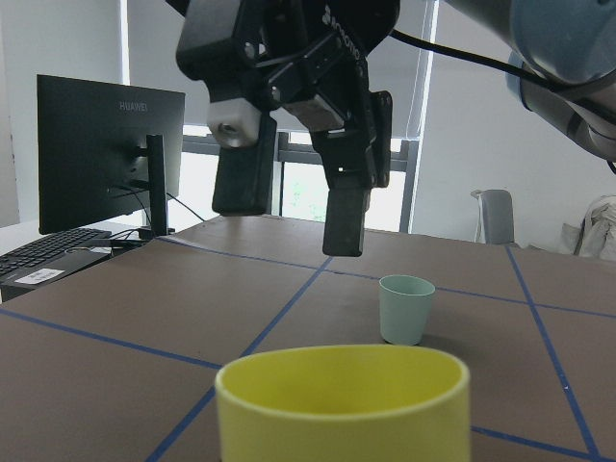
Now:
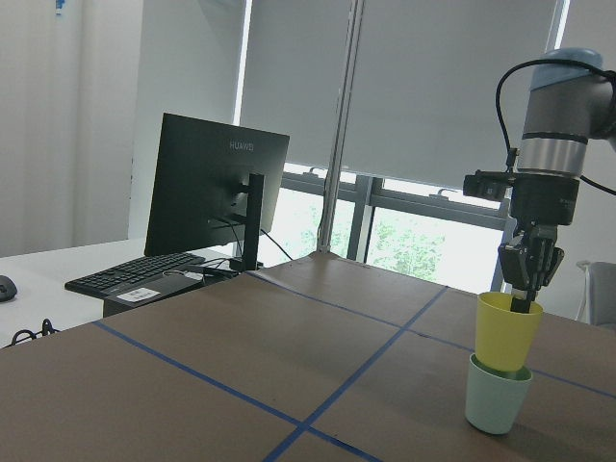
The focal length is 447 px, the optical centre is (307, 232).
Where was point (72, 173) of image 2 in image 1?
out of view
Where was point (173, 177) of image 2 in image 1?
[59, 145]
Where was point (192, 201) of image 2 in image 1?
[86, 170]
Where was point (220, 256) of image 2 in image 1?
[128, 228]
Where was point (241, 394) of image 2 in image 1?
[164, 352]
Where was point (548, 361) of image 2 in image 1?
[450, 279]
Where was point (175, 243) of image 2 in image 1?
[73, 217]
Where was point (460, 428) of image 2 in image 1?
hidden
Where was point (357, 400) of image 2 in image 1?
[281, 339]
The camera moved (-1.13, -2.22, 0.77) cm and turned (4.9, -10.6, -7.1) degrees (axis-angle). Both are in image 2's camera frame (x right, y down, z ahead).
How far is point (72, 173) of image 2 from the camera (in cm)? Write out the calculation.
Same point in image 1: out of view, so can't triangulate
Depth ≈ 220.8 cm
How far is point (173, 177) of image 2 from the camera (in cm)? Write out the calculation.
Same point in image 1: (59, 145)
Lens distortion: small
Without the rotation = (59, 145) rotated by (-4.9, 10.6, 7.1) degrees = (170, 167)
Parallax in y = 167 − 177 = -10 px
Pixels from centre = 167 − 232 = -65 px
Depth = (focal length × move down − pixels from centre × move ahead) ÷ parallax = (447 × (-2.22) − (-65) × 0.77) ÷ (-10) = (-992.34 − (-50.05)) ÷ (-10) = -942.29 ÷ (-10) = 94.2 cm
